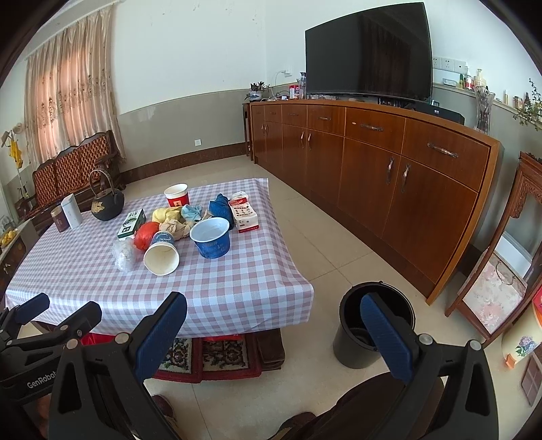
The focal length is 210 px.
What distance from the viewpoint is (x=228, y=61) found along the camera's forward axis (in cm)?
204.1

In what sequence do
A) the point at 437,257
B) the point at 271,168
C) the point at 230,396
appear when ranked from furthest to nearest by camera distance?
the point at 271,168 > the point at 437,257 > the point at 230,396

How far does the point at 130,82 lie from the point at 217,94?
124.3 cm

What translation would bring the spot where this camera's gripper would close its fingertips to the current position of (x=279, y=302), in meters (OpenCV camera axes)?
(0.010, 0.084, 0.216)

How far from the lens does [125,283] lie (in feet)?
1.140

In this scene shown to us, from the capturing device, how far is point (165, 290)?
1.110 ft

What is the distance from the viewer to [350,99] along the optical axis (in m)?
1.164

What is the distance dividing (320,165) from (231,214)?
0.983 metres

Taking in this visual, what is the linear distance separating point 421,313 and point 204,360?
2.939ft

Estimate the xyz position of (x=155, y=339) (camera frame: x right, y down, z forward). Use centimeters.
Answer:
(-5.1, 4.7, 7.1)

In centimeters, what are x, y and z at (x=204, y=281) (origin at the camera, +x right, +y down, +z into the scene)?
(-12.4, 8.8, 35.6)

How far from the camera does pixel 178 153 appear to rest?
8.195 ft

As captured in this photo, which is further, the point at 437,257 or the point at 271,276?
the point at 437,257

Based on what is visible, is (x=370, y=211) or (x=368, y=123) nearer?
(x=368, y=123)

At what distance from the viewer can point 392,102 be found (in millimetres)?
921

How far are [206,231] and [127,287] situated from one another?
0.213m

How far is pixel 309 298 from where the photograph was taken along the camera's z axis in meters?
0.351

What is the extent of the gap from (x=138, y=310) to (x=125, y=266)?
109mm

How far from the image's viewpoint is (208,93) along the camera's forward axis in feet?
7.203

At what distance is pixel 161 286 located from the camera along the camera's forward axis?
0.346m

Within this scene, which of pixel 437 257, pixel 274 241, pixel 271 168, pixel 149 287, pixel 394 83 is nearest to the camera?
pixel 149 287

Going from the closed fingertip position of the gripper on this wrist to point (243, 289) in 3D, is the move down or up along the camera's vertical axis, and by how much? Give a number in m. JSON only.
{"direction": "down", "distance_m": 0.059}

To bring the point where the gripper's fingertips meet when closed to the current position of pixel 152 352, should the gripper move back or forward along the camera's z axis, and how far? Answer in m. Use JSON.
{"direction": "back", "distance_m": 0.062}

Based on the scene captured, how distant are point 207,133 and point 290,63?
1.432 meters

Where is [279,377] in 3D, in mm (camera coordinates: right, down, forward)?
(23, 484, 573)

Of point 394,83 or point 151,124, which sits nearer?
point 394,83

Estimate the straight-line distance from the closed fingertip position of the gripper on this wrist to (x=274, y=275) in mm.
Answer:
236
